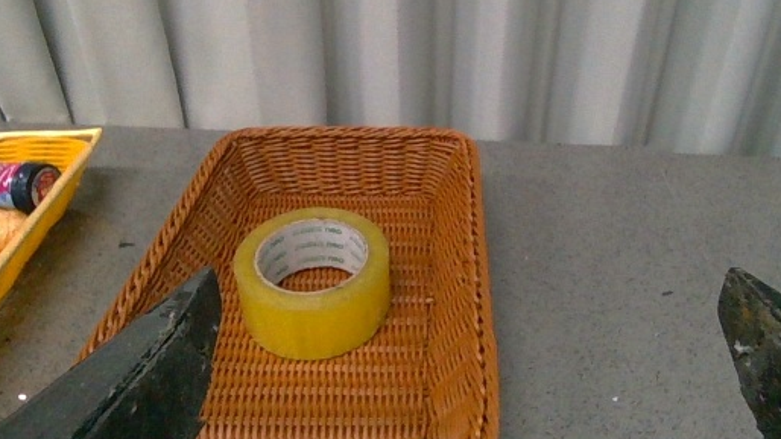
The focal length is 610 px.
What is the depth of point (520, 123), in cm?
72.3
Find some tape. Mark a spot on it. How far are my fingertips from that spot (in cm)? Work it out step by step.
Where the fingertips would meet: pixel (455, 282), depth ~ 10.0 cm
Tape: pixel (301, 325), depth ~ 39.6 cm
Ahead = object depth - fingertip depth = 39.6 - 10.0 = 29.6 cm
Right of the fingertips ~ -7.8 cm
Down from the fingertips ~ 9.5 cm
Total distance = sqrt(ahead**2 + right**2 + down**2) = sqrt(29.6**2 + (-7.8)**2 + 9.5**2) = 32.1 cm
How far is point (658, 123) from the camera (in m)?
0.720
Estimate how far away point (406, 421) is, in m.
0.376
